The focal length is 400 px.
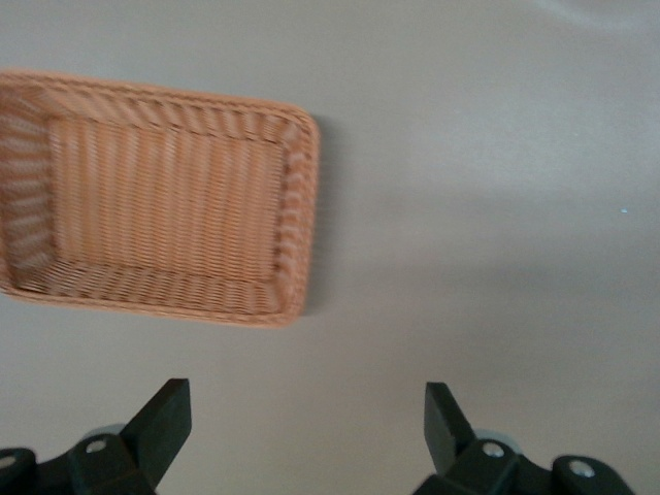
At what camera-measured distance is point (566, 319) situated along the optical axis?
0.534 meters

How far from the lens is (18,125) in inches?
16.79

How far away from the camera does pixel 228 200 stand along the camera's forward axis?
0.481m

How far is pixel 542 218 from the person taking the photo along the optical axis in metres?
0.505

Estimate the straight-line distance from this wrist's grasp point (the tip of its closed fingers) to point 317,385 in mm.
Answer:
394

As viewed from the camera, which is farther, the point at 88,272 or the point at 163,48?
the point at 88,272

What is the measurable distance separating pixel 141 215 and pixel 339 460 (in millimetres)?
425

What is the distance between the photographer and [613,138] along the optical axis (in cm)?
48.9

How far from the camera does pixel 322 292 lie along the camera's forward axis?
51.4 centimetres

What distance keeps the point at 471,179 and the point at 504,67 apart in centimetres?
13.5

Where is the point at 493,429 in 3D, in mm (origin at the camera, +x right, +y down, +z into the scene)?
(228, 252, 564)

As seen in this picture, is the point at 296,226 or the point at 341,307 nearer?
the point at 296,226

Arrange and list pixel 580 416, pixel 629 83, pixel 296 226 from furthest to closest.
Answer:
1. pixel 580 416
2. pixel 629 83
3. pixel 296 226

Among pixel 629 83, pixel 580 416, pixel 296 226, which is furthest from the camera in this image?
pixel 580 416

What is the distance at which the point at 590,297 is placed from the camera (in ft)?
1.735

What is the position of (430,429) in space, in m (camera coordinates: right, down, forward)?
(0.034, 0.063, 0.141)

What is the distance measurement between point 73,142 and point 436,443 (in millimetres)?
509

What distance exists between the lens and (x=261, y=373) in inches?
21.00

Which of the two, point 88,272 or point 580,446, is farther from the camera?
point 580,446

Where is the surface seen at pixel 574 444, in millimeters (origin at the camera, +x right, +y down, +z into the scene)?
(349, 279, 572)

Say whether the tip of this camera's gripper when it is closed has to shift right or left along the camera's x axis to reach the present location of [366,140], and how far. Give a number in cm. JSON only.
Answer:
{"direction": "right", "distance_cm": 5.0}

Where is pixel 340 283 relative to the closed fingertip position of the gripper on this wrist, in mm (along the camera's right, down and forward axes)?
(20, -23, 348)

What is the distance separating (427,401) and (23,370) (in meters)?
0.587

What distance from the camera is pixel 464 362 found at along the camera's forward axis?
541mm

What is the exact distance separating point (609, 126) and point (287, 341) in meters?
0.486

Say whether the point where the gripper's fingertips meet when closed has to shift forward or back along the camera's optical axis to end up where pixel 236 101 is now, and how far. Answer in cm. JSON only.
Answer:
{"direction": "forward", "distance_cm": 24.4}

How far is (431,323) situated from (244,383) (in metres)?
0.262
